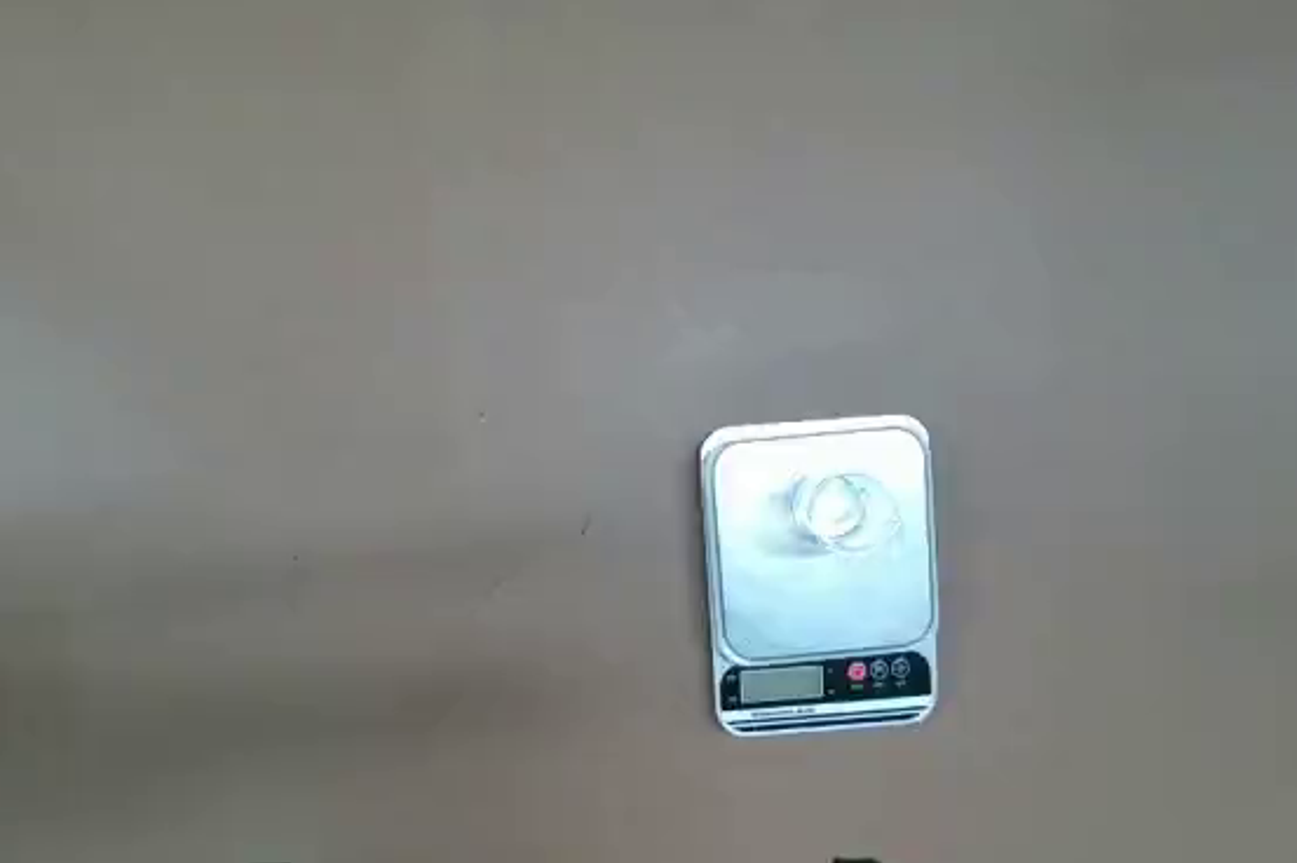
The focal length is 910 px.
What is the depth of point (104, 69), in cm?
56.1
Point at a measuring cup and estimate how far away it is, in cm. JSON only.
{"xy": [831, 507], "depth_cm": 56.7}
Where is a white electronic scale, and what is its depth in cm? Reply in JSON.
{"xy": [817, 575], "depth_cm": 57.7}
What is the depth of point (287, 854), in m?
0.621
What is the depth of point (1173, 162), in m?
0.581
